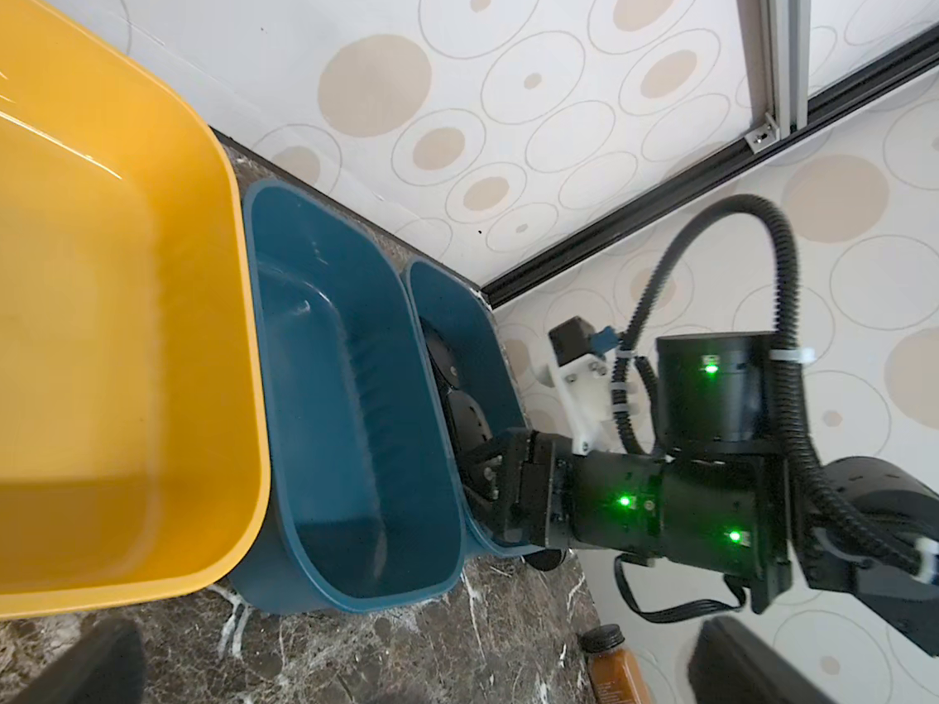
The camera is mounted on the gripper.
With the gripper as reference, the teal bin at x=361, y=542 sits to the left.
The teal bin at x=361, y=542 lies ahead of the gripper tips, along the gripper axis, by 8.3 inches.
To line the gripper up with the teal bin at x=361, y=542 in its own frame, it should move 1.3 inches to the left and 7.8 inches down.
